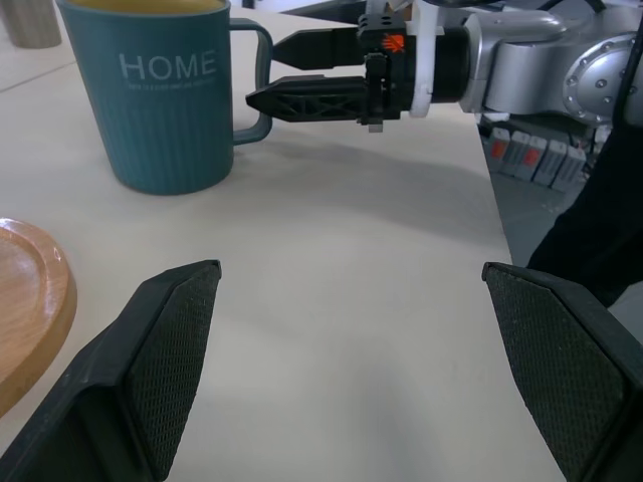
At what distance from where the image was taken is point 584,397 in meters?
0.065

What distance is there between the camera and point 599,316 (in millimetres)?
69

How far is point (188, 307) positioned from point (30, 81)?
0.399 metres

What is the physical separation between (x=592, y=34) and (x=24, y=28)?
49.9 cm

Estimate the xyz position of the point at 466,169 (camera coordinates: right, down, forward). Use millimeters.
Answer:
(106, -54, 289)

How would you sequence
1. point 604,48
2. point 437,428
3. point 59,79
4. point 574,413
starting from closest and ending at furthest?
1. point 574,413
2. point 437,428
3. point 604,48
4. point 59,79

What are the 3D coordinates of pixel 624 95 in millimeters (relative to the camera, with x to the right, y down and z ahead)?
(163, -80, 211)

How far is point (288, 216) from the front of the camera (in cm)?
22.8

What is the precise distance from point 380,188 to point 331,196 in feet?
0.114

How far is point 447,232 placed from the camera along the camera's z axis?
0.762 feet

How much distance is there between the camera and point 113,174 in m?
0.246

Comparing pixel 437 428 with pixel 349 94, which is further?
pixel 349 94

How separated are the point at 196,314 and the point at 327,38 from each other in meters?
0.254

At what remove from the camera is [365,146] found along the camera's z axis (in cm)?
30.2

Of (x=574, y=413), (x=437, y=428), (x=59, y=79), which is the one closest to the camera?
(x=574, y=413)

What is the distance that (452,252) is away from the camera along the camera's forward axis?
219 millimetres

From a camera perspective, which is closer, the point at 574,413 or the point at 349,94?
the point at 574,413

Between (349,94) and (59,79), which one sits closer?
(349,94)

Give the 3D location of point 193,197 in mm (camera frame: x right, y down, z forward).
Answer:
(-76, -27, 235)

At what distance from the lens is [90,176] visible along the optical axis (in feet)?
0.798

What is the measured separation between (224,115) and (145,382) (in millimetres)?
191

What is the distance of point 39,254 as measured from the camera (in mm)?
176

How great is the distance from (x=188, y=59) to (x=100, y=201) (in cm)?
9.8
